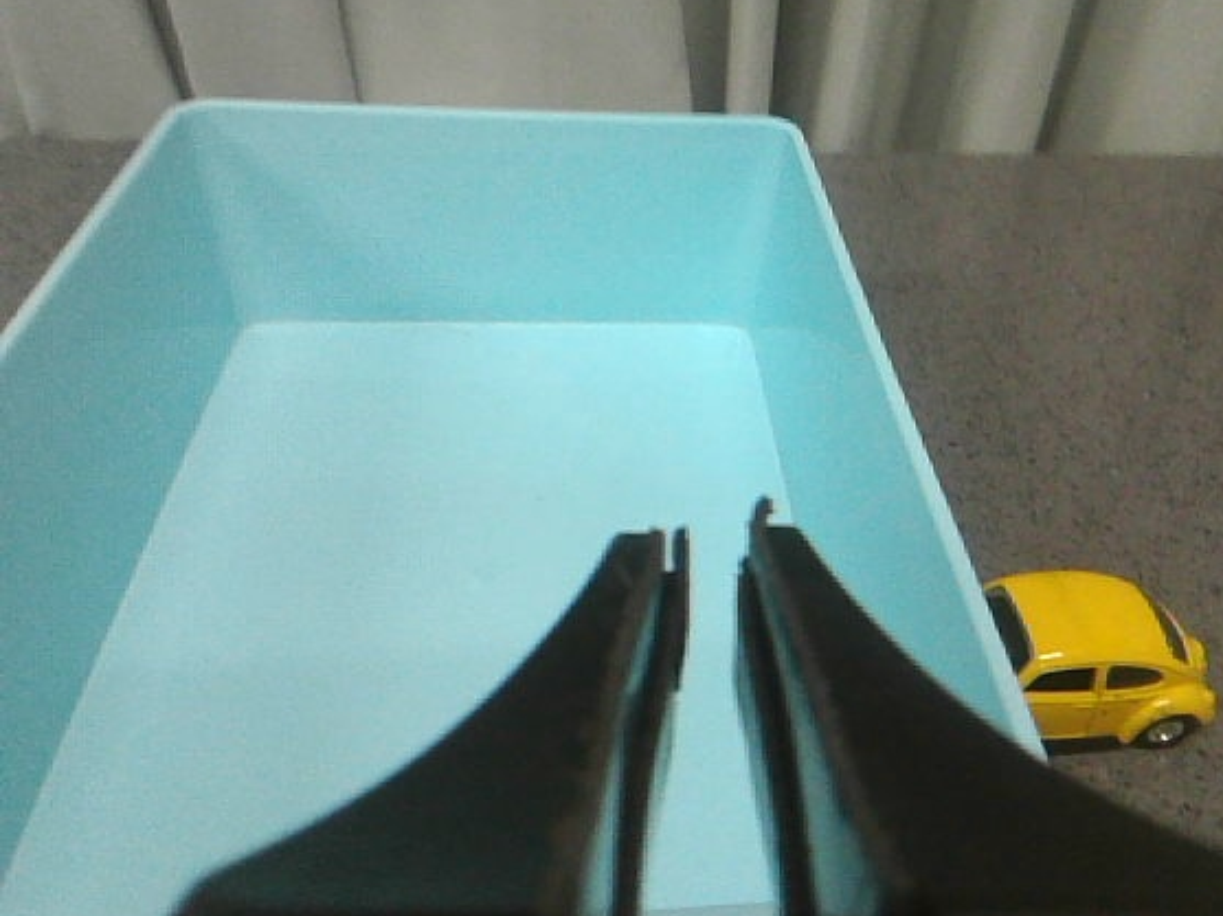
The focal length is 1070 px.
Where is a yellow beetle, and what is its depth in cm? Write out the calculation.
Location: (1105, 664)
Endpoints: (1101, 574), (1101, 736)
Span in the image = 736 − 574 = 162 px
Physical span ≈ 4.6 cm
Distance = focal length × physical span / span in the image = 1070 × 4.6 / 162 = 30.4 cm
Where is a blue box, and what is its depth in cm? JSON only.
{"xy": [343, 352], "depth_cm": 44.9}
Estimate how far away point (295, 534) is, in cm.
36.7
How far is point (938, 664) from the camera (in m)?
0.25
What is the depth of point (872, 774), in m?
0.07
